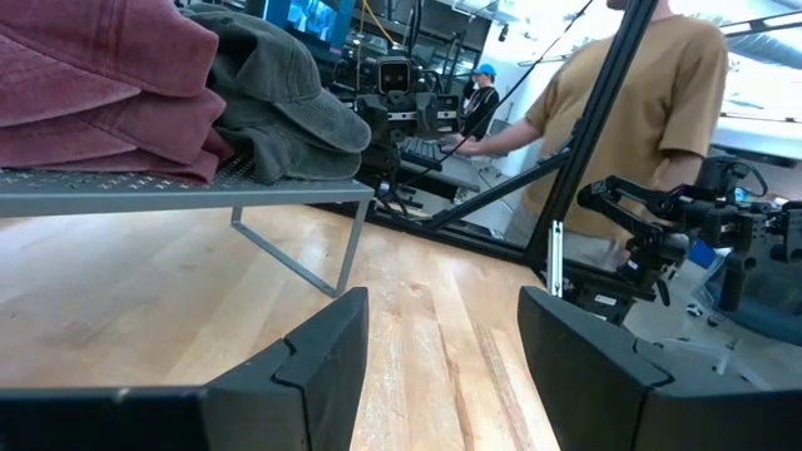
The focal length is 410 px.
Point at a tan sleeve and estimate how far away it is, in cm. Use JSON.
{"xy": [699, 83], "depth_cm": 76.7}
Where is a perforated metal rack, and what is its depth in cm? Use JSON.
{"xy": [40, 193], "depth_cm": 21.6}
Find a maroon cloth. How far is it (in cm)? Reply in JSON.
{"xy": [90, 50], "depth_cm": 23.8}
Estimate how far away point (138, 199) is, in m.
0.255
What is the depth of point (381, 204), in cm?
80.0
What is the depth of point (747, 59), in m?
4.163
